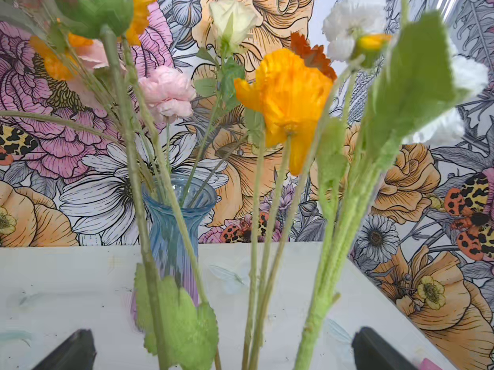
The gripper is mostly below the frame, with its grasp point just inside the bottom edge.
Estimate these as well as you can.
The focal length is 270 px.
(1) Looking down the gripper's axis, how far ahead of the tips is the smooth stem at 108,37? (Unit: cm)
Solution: The smooth stem at 108,37: 7.6 cm.
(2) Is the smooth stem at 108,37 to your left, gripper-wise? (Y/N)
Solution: Y
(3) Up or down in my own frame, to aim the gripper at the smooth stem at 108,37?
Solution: For pointing at the smooth stem at 108,37, the required vertical shift in the tool frame is up.
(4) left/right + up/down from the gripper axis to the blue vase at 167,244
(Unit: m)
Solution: The alignment correction needed for the blue vase at 167,244 in the tool frame is 0.074 m to the left and 0.131 m down.
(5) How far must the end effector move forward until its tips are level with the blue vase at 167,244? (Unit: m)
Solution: Approx. 0.233 m.
